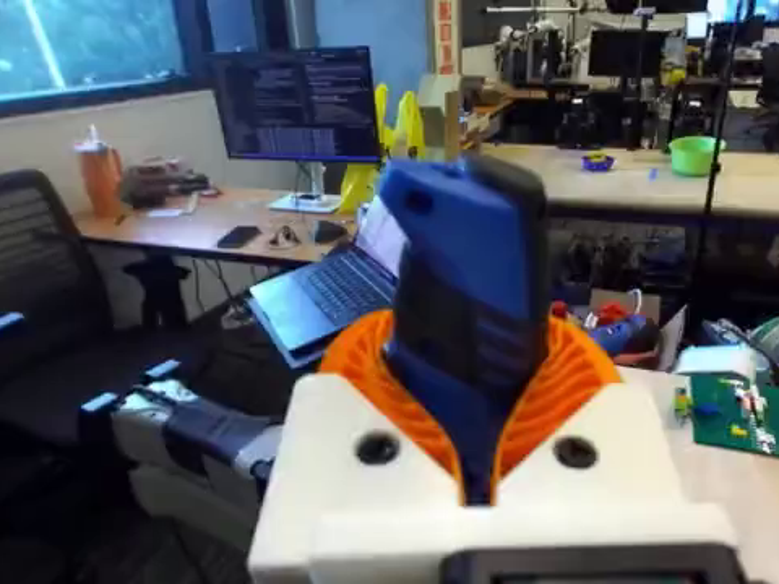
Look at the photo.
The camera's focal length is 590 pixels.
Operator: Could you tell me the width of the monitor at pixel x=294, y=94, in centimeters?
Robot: I'd estimate 34.8 centimeters.
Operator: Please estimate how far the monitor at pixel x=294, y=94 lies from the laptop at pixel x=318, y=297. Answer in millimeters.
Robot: Somewhere around 1033 millimeters.
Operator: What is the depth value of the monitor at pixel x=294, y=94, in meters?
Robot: Around 1.950 meters.
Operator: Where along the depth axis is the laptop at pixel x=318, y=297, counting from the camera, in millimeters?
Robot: Depth: 1189 millimeters.
